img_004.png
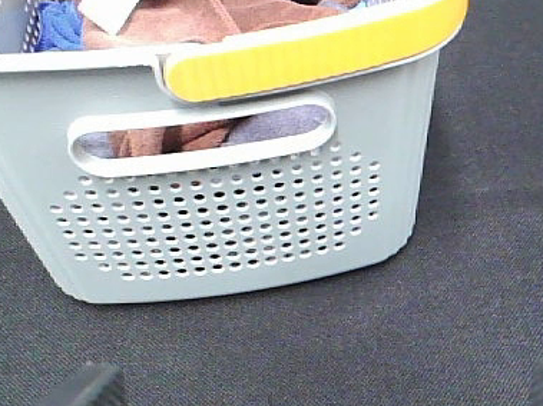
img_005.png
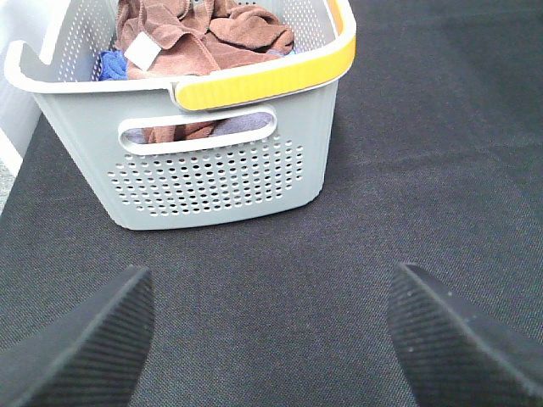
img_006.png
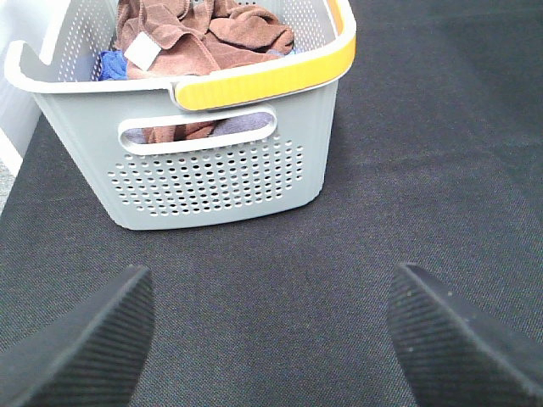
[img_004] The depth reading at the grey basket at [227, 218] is 380 mm.
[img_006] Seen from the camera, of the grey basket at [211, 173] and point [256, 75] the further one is the grey basket at [211, 173].
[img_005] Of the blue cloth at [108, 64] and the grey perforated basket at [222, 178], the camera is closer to the grey perforated basket.
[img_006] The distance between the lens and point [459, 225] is 428 mm.
